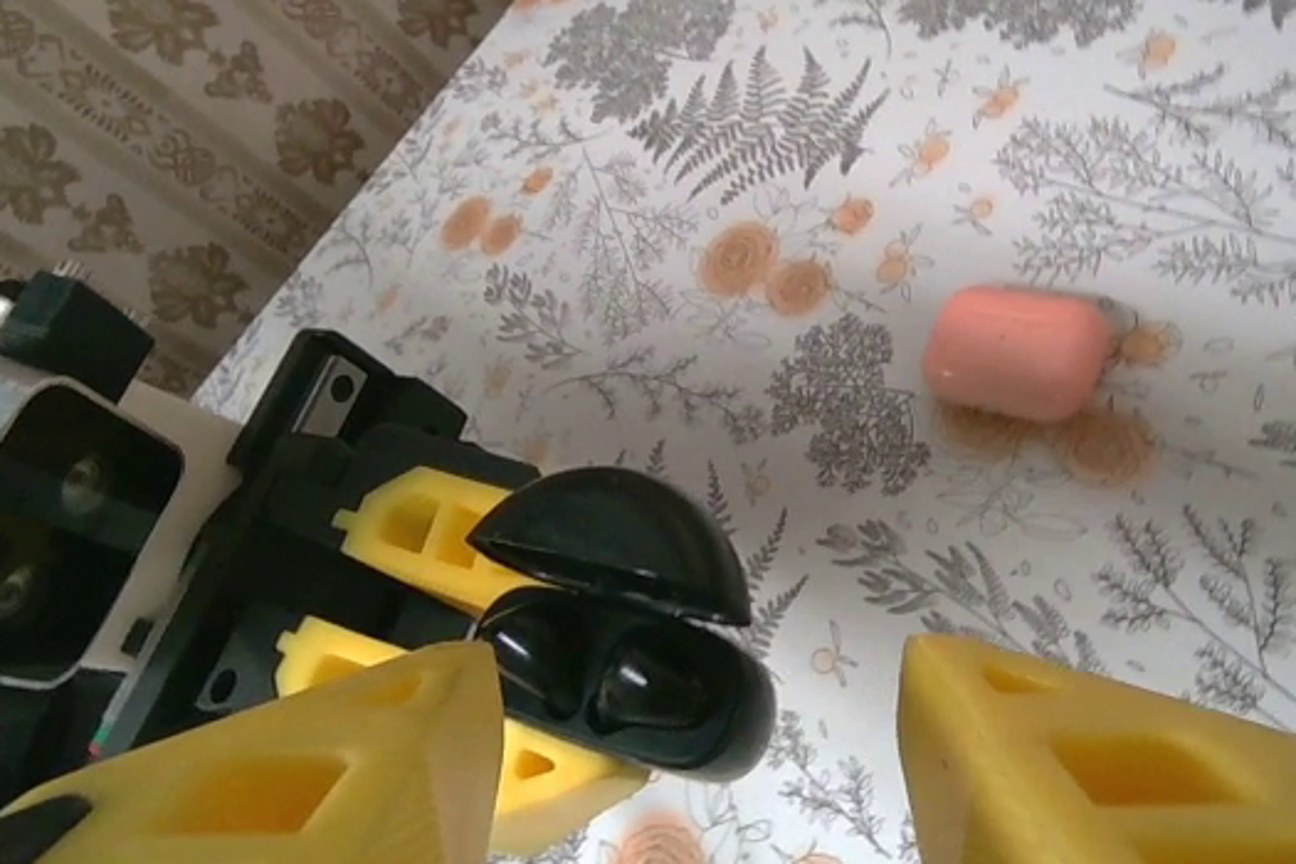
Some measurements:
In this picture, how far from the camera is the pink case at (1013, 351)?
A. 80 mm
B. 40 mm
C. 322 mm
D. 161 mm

C

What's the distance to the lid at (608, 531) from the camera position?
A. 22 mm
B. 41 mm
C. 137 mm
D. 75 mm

C

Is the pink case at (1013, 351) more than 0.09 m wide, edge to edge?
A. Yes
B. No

B

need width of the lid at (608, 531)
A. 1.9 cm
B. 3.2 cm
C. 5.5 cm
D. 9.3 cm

A

